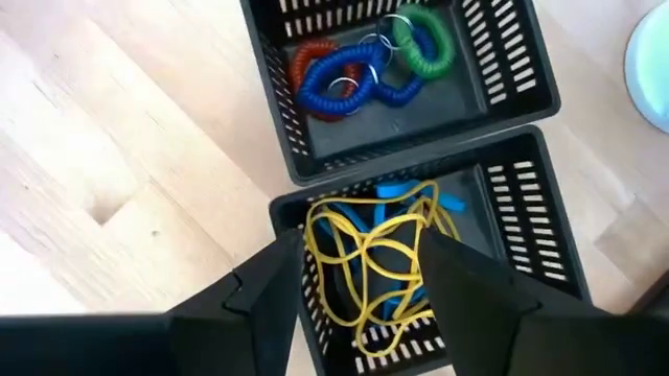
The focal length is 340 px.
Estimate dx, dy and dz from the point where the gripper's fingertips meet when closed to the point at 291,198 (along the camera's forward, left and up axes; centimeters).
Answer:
(7.1, 3.3, 1.2)

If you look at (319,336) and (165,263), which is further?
(165,263)

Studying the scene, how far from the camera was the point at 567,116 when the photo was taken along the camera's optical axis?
0.245 metres

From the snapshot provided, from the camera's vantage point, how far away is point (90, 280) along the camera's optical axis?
0.230 metres

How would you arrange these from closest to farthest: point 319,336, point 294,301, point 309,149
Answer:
point 294,301
point 319,336
point 309,149

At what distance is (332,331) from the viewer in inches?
8.22

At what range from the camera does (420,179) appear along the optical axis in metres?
0.231

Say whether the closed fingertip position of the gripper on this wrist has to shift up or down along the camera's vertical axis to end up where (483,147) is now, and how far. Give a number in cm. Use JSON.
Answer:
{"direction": "up", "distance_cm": 4.0}

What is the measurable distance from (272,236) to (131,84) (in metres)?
0.143

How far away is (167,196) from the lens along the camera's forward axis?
0.764 ft

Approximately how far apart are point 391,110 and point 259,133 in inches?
3.66

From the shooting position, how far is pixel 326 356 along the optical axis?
18.9cm

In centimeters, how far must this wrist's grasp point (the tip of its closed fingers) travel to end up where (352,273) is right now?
11.2

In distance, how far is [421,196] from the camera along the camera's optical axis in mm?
212

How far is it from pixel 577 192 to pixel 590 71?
0.089m

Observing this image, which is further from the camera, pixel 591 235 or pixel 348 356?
pixel 591 235

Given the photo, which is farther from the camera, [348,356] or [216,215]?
[216,215]

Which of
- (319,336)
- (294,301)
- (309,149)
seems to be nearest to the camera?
(294,301)

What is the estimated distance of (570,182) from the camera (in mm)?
245

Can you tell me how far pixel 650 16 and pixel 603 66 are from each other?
44 millimetres

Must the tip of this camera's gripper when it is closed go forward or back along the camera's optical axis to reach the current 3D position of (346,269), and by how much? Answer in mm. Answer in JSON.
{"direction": "forward", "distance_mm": 100}

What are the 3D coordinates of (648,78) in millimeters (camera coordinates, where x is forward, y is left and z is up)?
(238, -222, 75)

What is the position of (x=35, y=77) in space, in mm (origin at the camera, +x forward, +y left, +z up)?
(230, 204, 74)

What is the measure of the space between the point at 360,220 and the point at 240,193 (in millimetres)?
87

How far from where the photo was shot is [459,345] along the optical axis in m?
0.080

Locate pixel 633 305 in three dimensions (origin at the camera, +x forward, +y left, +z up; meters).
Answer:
(0.245, -0.218, -0.087)

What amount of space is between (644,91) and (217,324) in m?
0.316
